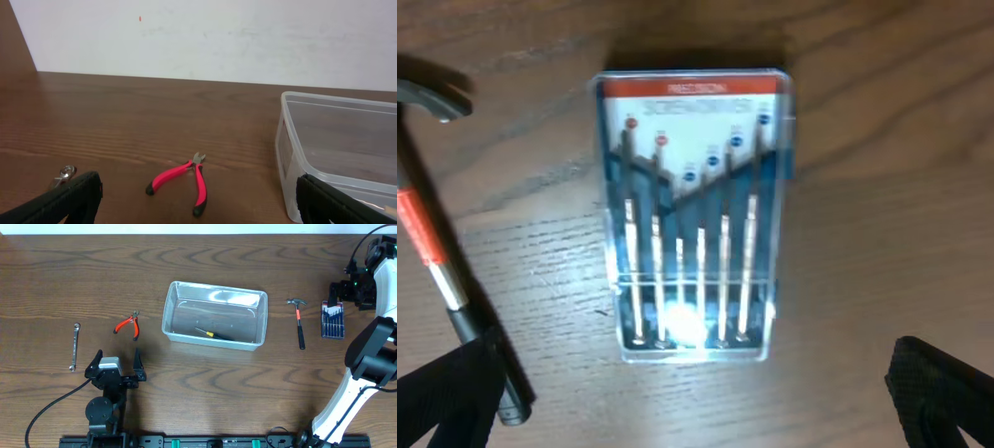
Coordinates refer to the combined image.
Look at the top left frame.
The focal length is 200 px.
Q: do i go right to grab the wrench located at (62, 174)? Write 1 for yes and 0 for no.
A: 0
Q: How far must you still advance to be level with the red pliers located at (167, 175)? Measure in centimeters.
A: 15.3 cm
Q: Tell the distance of the fingers tips to the container located at (335, 99). Measure in centimeters.
A: 33.1 cm
Q: For the next grasp on the red pliers located at (167, 175), shift left or shift right?
A: Left
Q: Robot self-check: advance 35 cm in gripper direction; still short of the wrench located at (62, 174)? Write 1 for yes and 0 for no.
A: 0
